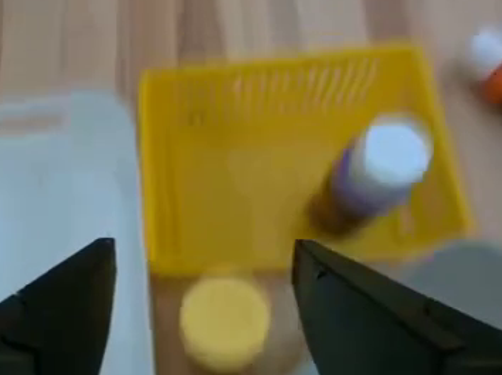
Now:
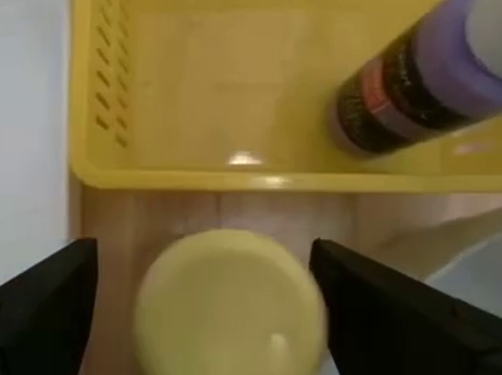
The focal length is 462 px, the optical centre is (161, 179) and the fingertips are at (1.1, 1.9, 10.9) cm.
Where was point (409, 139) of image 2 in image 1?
[357, 222]
